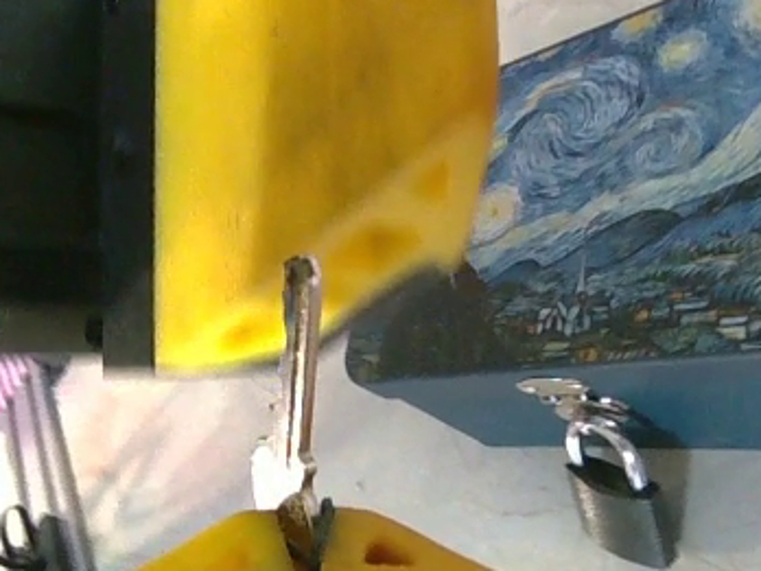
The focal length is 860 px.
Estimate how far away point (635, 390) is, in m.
0.240
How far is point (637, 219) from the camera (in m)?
0.245
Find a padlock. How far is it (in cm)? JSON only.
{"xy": [622, 510], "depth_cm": 26.0}
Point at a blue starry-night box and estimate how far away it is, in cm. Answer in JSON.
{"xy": [713, 239], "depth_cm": 22.2}
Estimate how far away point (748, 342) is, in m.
0.202
